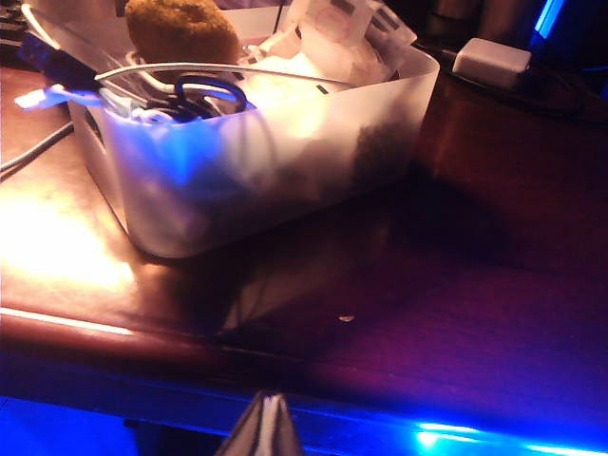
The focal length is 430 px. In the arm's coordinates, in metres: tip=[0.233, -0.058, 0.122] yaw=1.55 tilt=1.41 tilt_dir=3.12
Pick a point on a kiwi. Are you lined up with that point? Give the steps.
Kiwi: pixel (182, 28)
Going straight down, the gripper lands: below the image
Error right in the image ≈ -0.072 m
Error up in the image ≈ 0.221 m
Image right, in the arm's axes = (cos(yaw), sin(yaw)) = (cos(1.55), sin(1.55)) = (0.021, 1.000)
Image up, in the arm's axes = (-sin(yaw), cos(yaw)) = (-1.000, 0.021)
Move = error right * image right + error up * image up = -0.072 * (0.021, 1.000) + 0.221 * (-1.000, 0.021) = (-0.223, -0.067) m
Target = tip + move = (0.233, -0.058) + (-0.223, -0.067) = (0.010, -0.125) m
Length of the move = sqrt((-0.223)^2 + (-0.067)^2) = 0.233 m
Lined up (within 0.02 m)? 0.233 >= 0.02, so no
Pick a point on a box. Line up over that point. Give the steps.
Box: pixel (285, 161)
Going straight down, the gripper lands: below the image
Error right in the image ≈ -0.005 m
Error up in the image ≈ 0.166 m
Image right, in the arm's axes = (cos(yaw), sin(yaw)) = (cos(1.55), sin(1.55)) = (0.021, 1.000)
Image up, in the arm's axes = (-sin(yaw), cos(yaw)) = (-1.000, 0.021)
Move = error right * image right + error up * image up = -0.005 * (0.021, 1.000) + 0.166 * (-1.000, 0.021) = (-0.166, -0.002) m
Target = tip + move = (0.233, -0.058) + (-0.166, -0.002) = (0.067, -0.060) m
Length of the move = sqrt((-0.166)^2 + (-0.002)^2) = 0.166 m
Already lined up (within 0.02 m)? 0.166 >= 0.02, so no
